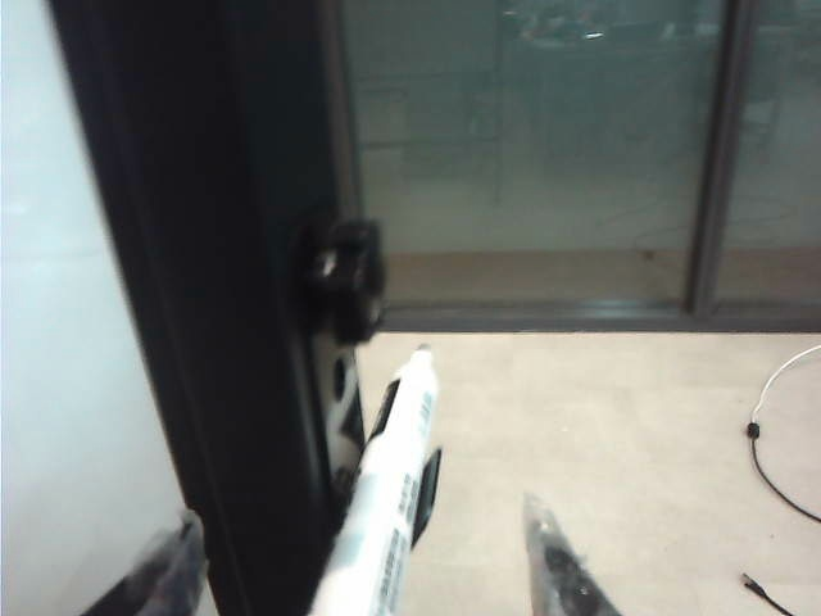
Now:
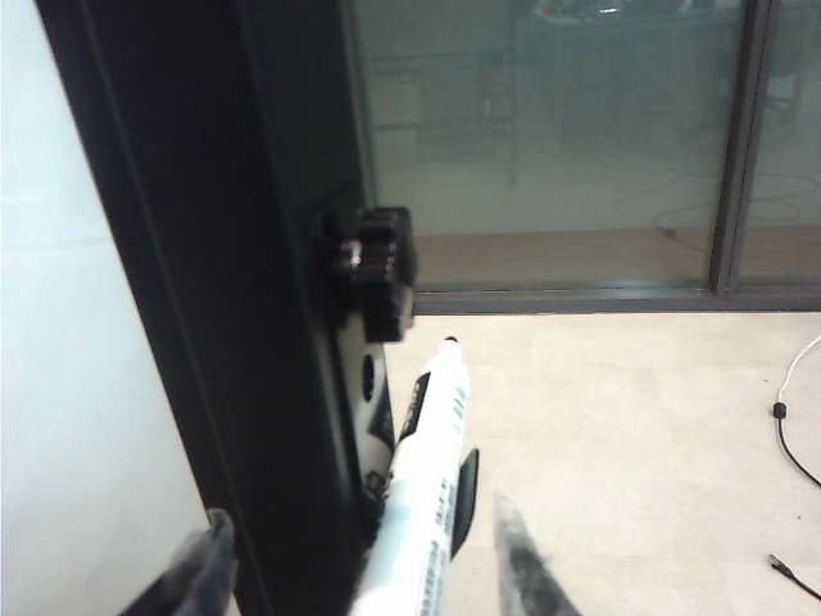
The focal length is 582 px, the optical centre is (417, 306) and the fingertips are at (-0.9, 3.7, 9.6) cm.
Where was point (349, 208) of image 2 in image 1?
[325, 222]
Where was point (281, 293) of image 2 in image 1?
[261, 298]
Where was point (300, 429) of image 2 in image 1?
[276, 422]
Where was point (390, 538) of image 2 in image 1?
[356, 526]
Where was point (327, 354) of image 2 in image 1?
[301, 355]
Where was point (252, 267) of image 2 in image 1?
[236, 275]
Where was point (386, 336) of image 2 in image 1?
[353, 338]
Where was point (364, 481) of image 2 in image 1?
[334, 477]
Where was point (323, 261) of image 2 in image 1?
[300, 270]
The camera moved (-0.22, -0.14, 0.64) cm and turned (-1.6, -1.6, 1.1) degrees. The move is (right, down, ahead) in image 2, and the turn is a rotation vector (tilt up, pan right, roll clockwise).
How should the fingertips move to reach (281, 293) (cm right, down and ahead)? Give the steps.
In image 1: (261, 298)
Lens distortion: small
Without the rotation = (261, 298) rotated by (1.6, 1.6, -1.1) degrees = (278, 285)
Shift in y = 285 - 293 = -8 px, too small to triangulate
Depth by eye ~ 8.1 cm
Right of the camera = (x - centre x) * depth / focal length = (281 - 417) * 8.1 / 582 = -1.9 cm
Down from the camera = (y - centre y) * depth / focal length = (293 - 306) * 8.1 / 582 = -0.2 cm
Offset = (right, down, depth) - fingertips = (-1.9, -0.2, 8.1) - (-0.9, 3.7, 9.6) = (-1.0, -3.9, -1.5) cm
If I closed now, would that point be between the fingertips? no
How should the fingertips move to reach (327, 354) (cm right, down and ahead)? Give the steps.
In image 1: (301, 355)
Lens distortion: small
Without the rotation = (301, 355) rotated by (1.6, 1.6, -1.1) degrees = (319, 341)
Shift in y = 341 - 354 = -13 px
Pixels from centre = 341 - 306 = 35 px
Depth = (focal length * move down - pixels from centre * move ahead) / shift = (582 * (-0.14) - 35 * 0.64) / (-13) = (-81.48 - 22.4) / (-13) = -103.88 / (-13) = 8.0 cm
Right of the camera = (x - centre x) * depth / focal length = (327 - 417) * 8.0 / 582 = -1.2 cm
Down from the camera = (y - centre y) * depth / focal length = (354 - 306) * 8.0 / 582 = 0.7 cm
Offset = (right, down, depth) - fingertips = (-1.2, 0.7, 8.0) - (-0.9, 3.7, 9.6) = (-0.3, -3.0, -1.6) cm
If I closed now, would that point be between the fingertips? no
